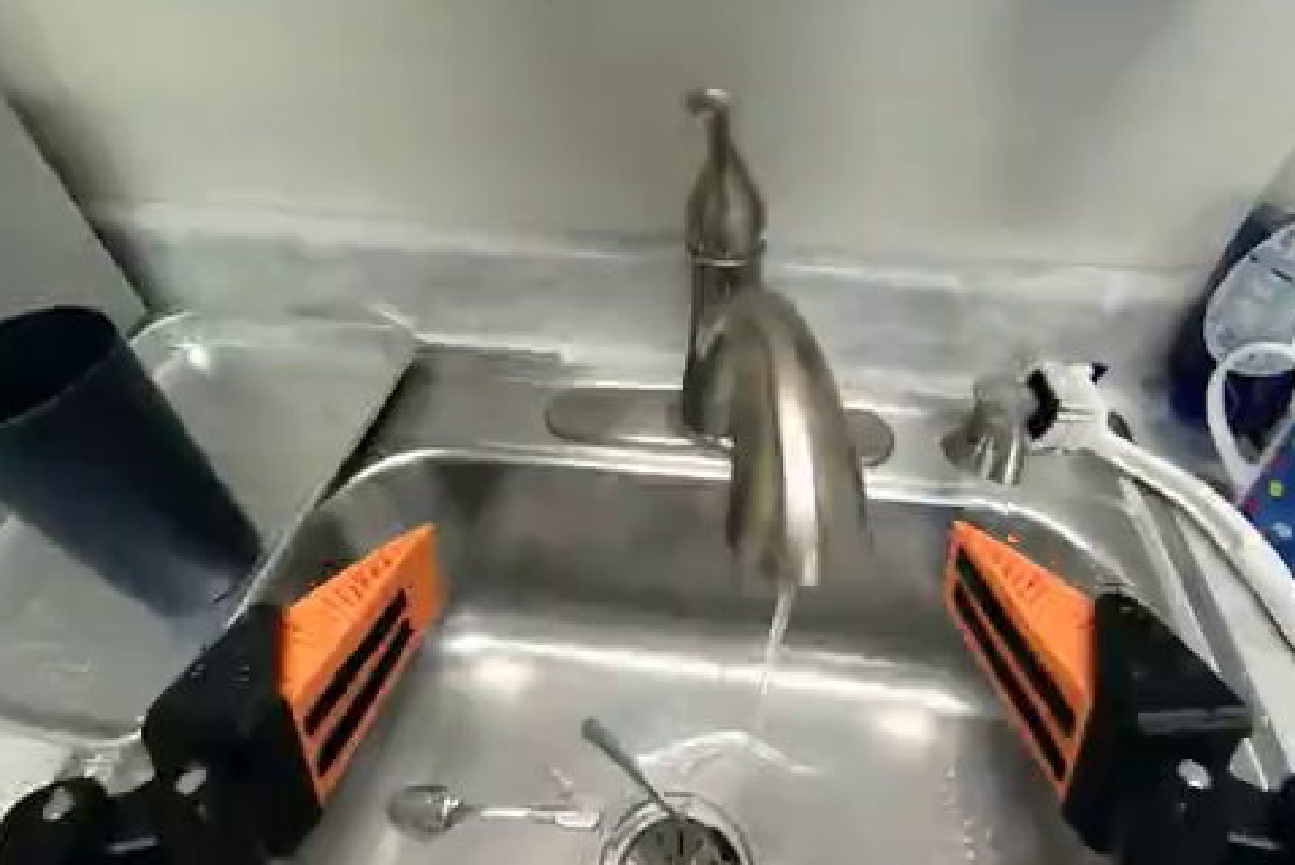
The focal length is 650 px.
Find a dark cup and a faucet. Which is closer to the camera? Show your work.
Dark cup: at (79, 459), depth ≈ 29.0 cm
Faucet: at (795, 435), depth ≈ 22.2 cm
Compare the depths: 22.2 < 29.0
Closer: faucet
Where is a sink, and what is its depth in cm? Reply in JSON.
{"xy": [919, 806], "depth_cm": 48.1}
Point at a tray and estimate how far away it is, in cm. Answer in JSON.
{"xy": [312, 399], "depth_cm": 51.0}
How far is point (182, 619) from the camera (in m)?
0.387
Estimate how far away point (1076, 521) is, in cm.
44.0
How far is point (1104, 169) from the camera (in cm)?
43.5
